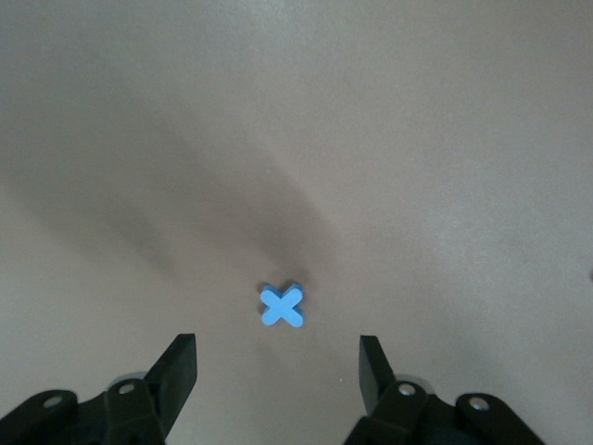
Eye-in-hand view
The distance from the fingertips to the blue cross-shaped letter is 5 centimetres.
